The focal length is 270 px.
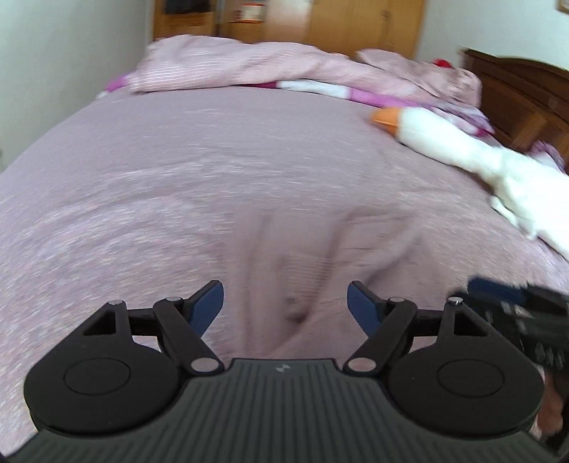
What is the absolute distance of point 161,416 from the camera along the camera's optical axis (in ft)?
0.139

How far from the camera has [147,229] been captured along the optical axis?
1.097ft

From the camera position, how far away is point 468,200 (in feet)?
1.703

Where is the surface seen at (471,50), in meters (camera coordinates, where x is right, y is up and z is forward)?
(1.517, 1.407, 1.416)

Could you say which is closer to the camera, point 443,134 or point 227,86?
point 443,134

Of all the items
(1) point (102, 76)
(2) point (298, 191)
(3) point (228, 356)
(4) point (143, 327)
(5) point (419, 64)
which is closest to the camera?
(4) point (143, 327)

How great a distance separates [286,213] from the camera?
0.400m

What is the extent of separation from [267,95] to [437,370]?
990 millimetres

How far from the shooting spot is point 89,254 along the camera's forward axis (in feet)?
0.931

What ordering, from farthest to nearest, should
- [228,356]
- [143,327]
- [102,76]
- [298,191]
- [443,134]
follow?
[102,76] → [443,134] → [298,191] → [228,356] → [143,327]

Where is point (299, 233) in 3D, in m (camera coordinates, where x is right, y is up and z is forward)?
(0.021, -0.013, 0.367)

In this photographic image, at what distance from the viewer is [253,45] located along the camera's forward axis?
98.0 centimetres

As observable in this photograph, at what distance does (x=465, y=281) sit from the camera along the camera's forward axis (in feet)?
1.089

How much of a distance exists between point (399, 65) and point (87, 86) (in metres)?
2.575

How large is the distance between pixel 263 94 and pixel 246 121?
12.40 inches

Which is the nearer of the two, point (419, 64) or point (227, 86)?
point (227, 86)

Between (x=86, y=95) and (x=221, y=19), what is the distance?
186.7 centimetres

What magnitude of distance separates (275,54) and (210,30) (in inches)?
96.81

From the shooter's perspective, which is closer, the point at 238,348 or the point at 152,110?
the point at 238,348

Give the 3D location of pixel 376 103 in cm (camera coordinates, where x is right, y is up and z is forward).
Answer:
(41.2, 53.9, 106.6)

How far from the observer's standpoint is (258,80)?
38.74 inches

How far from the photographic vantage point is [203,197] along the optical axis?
15.71 inches

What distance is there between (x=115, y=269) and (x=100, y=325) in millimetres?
244
